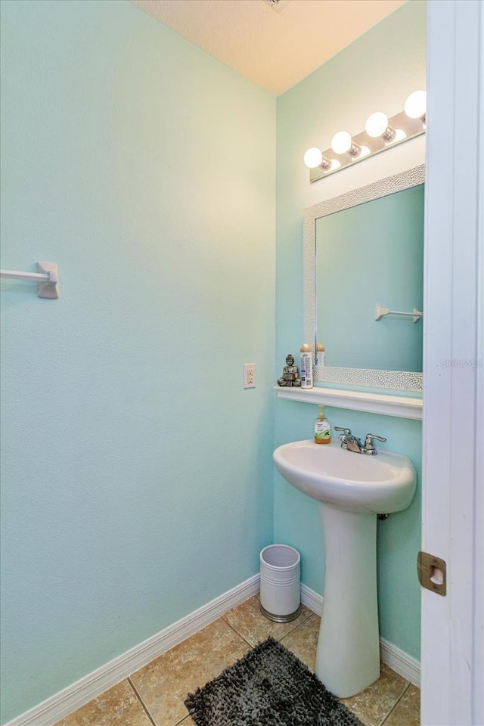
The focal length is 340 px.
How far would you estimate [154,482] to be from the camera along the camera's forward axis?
139 centimetres

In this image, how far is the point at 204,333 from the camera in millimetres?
1523

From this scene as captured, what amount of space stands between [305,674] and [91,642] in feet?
2.65

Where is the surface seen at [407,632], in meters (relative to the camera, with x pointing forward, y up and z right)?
(1.29, -1.02, 0.63)

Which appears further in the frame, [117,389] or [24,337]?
[117,389]

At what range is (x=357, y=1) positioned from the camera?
49.9 inches

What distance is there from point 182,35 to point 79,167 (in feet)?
2.54

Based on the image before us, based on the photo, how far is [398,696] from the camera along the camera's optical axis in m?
1.22

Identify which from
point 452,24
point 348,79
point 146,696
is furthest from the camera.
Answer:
point 348,79

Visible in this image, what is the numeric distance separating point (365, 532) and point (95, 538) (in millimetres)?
985

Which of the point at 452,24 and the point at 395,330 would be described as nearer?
the point at 452,24

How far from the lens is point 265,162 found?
68.4 inches

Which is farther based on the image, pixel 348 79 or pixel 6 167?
pixel 348 79

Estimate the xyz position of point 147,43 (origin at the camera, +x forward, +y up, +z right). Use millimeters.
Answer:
(1310, 1228, -365)

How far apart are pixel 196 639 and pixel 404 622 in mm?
861

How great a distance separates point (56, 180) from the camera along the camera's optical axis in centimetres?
112

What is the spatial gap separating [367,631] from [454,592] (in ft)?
3.42

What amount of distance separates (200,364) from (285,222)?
87cm

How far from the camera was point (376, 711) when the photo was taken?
117 cm

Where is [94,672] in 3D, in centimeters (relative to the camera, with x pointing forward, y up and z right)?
(123, -112, -53)

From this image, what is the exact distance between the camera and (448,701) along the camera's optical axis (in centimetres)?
48

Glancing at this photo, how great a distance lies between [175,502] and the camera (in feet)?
4.76

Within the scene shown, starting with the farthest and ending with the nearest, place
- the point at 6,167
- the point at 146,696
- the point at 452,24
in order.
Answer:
the point at 146,696
the point at 6,167
the point at 452,24
